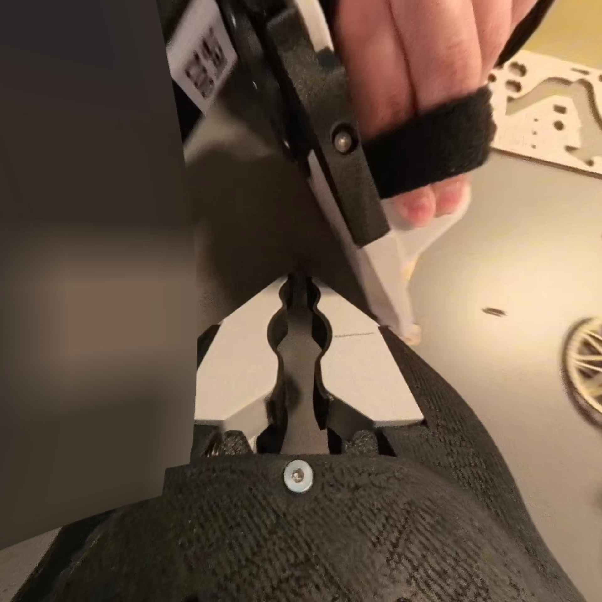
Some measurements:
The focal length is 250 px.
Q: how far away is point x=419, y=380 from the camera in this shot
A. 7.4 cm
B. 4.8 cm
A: A
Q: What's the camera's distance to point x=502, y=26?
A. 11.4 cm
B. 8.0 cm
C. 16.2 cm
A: B
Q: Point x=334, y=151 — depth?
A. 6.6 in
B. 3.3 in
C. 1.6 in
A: B
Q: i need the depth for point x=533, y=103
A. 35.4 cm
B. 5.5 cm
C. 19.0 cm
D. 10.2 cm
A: C
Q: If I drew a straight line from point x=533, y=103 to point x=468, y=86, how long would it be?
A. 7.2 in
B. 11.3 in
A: A
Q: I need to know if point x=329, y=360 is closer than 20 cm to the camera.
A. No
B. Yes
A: B
